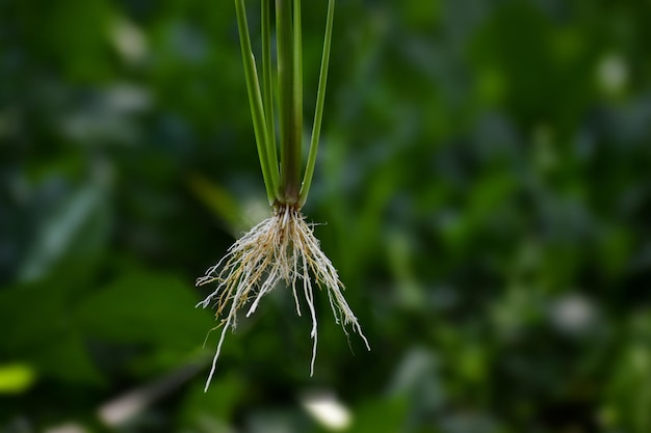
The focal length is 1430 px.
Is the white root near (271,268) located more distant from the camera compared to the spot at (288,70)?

yes

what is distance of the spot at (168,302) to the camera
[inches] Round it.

27 in

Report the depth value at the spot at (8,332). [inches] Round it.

29 in

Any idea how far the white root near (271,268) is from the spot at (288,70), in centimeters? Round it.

12 cm

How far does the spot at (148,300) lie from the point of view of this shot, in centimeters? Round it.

70 cm

